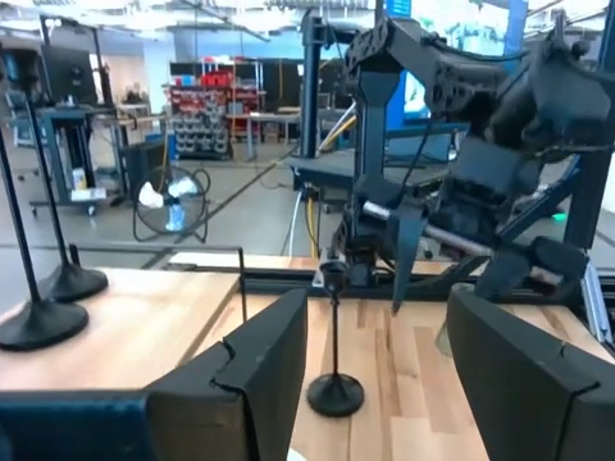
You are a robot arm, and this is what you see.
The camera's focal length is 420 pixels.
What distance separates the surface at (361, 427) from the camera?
about 451 millimetres

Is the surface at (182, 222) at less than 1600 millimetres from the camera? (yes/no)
no

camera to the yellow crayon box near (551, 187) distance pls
yellow crayon box not visible

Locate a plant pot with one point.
not visible

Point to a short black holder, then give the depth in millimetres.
(336, 396), 471 millimetres

